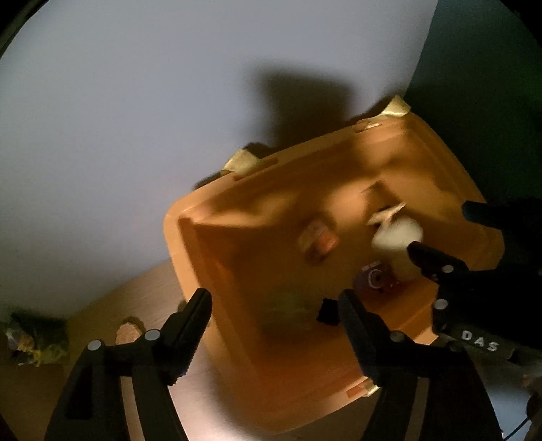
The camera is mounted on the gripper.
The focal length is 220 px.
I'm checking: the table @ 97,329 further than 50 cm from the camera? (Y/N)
N
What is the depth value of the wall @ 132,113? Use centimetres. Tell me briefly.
11.4 cm or so.
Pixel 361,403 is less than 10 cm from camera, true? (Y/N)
N
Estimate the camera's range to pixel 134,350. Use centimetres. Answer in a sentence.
I'd say 5.8 cm.
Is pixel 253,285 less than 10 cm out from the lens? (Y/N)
N
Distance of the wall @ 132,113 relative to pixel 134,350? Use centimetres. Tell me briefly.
Straight line: 14.2 cm.
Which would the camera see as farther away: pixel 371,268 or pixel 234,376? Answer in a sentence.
That's pixel 371,268.
